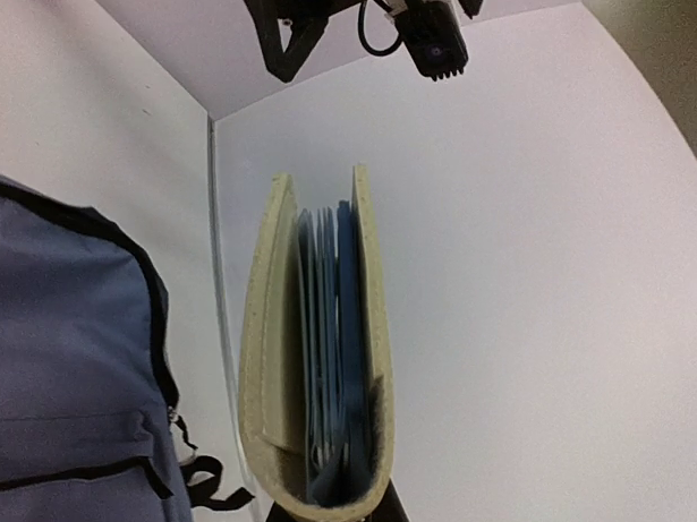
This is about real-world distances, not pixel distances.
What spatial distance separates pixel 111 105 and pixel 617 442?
0.907 meters

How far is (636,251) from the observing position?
0.506 metres

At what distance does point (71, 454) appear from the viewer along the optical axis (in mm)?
216

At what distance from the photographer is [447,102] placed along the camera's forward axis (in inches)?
27.06

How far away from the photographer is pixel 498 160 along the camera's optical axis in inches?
24.50

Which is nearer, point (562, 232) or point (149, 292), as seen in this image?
point (149, 292)

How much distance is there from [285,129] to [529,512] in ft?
2.725

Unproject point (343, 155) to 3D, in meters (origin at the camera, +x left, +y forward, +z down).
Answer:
(0.008, 0.719, -0.199)

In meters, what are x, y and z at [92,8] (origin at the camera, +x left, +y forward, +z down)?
(0.424, 0.457, -0.423)

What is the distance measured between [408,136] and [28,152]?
0.603m

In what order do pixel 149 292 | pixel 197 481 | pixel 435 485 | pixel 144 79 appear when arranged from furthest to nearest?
pixel 144 79, pixel 435 485, pixel 197 481, pixel 149 292

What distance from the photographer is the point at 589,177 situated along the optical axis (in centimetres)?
56.2

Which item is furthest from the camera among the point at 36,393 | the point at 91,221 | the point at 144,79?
the point at 144,79

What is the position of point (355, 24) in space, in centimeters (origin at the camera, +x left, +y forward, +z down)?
(-1.5, 70.0, -48.4)

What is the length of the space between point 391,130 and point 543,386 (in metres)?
0.515

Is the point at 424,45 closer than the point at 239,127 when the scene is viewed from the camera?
Yes

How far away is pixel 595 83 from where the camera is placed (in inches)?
23.72

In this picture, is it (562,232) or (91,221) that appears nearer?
(91,221)

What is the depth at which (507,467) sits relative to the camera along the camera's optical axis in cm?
48.0

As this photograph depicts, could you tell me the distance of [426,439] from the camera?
0.528 m

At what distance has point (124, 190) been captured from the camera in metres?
0.483

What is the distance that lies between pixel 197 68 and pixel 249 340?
826mm

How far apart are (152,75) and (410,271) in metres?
0.594
